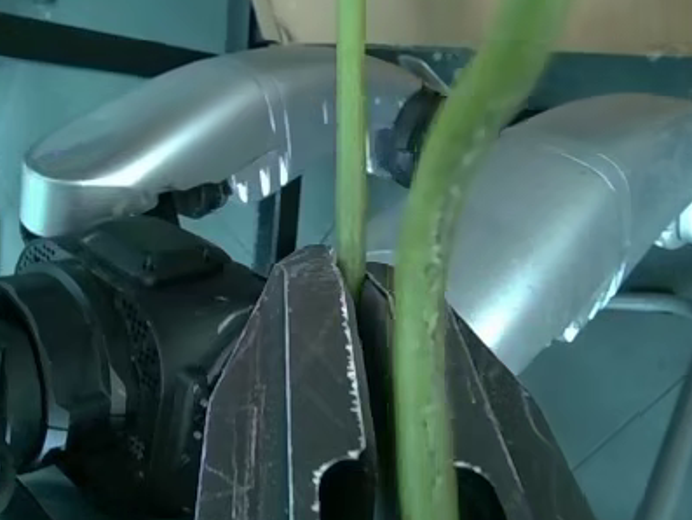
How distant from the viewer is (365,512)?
0.206 feet

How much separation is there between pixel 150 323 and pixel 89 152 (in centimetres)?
18.0

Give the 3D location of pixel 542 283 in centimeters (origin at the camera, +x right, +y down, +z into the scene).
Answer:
(7.7, 0.9, 27.6)

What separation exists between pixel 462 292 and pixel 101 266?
13.9 cm

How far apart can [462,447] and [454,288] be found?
198 mm

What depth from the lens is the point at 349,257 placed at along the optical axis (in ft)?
0.289

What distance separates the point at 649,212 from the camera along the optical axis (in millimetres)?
344

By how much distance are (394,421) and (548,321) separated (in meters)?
0.226

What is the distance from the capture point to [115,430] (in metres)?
0.241

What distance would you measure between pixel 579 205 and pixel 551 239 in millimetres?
27

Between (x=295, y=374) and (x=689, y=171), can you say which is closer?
(x=295, y=374)

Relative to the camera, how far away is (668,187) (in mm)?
358

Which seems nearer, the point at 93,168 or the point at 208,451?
the point at 208,451

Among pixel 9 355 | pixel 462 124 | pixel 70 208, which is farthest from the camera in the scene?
pixel 70 208

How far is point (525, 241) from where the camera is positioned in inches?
11.00

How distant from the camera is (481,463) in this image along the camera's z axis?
63mm

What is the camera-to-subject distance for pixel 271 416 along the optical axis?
2.52 inches

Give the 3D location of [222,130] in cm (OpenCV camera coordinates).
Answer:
(-7.6, -8.0, 41.2)

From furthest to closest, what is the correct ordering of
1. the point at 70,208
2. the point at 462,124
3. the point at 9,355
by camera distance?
1. the point at 70,208
2. the point at 9,355
3. the point at 462,124

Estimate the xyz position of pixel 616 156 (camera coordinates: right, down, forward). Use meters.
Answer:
(0.125, -0.048, 0.324)

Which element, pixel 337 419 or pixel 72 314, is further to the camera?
pixel 72 314

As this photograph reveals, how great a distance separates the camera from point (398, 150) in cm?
59.9

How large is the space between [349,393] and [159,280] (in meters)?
0.203
